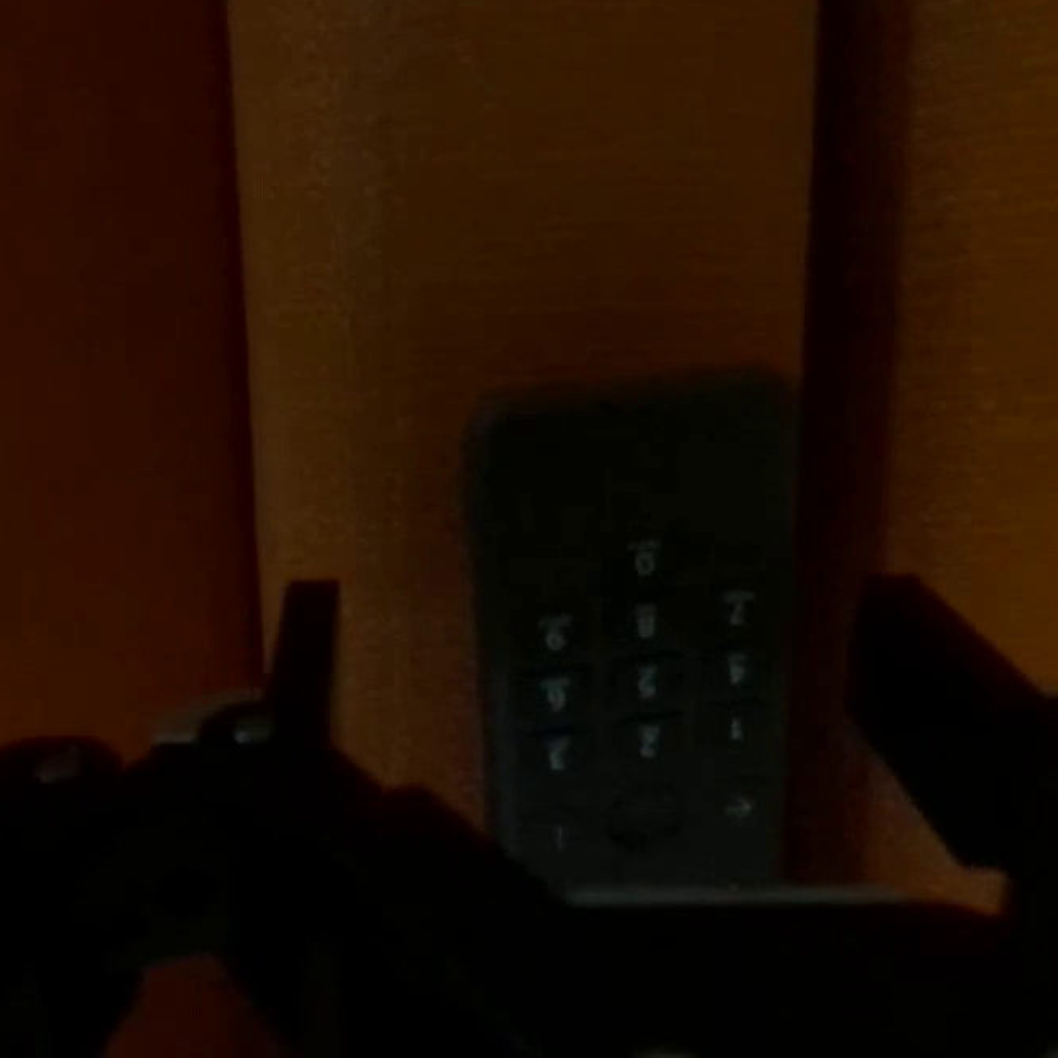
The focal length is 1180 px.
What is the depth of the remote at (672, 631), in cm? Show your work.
Real span ≈ 4.7 cm
Opposite edges: (477, 637), (787, 628)
Span in pixels = sqrt((787 - 477)^2 + (637 - 628)^2) = 310 px
Depth = focal length * real span / span in pixels = 1180 * 4.7 / 310 = 17.9 cm
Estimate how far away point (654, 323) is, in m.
0.182
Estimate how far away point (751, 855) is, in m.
0.190
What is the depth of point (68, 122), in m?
0.349
